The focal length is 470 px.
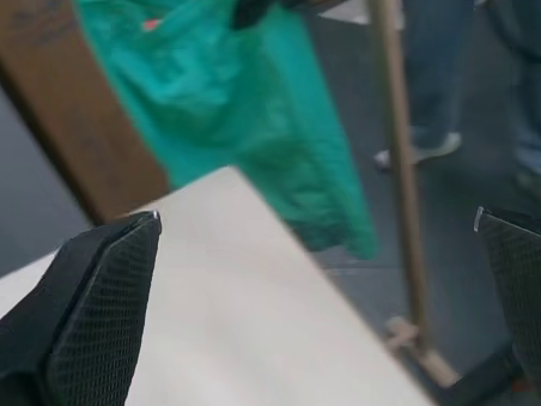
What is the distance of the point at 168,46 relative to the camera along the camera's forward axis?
1.688 feet

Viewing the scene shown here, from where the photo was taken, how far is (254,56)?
1.604 ft

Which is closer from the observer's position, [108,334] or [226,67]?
[108,334]

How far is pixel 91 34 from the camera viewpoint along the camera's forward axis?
51.3cm

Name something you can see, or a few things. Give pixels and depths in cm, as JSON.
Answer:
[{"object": "hanging shorts", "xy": [236, 97], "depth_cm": 53.2}]

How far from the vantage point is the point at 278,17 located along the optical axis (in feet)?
1.47

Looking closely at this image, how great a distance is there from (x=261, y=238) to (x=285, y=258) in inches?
1.37

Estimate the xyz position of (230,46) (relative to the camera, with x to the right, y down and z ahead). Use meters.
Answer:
(-0.042, -0.167, 0.496)

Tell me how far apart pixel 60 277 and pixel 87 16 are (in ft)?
1.66

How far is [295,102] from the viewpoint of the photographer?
500 mm

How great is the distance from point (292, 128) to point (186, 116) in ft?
0.41

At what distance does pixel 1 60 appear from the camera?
0.92 m

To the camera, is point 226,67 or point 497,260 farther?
point 226,67

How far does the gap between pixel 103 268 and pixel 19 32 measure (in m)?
1.04

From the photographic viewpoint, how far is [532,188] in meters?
1.26

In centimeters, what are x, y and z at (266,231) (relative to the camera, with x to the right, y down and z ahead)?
(-0.4, 2.6, 43.0)

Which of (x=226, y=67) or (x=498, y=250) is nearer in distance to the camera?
(x=498, y=250)

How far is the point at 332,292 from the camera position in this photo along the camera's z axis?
1.186 ft
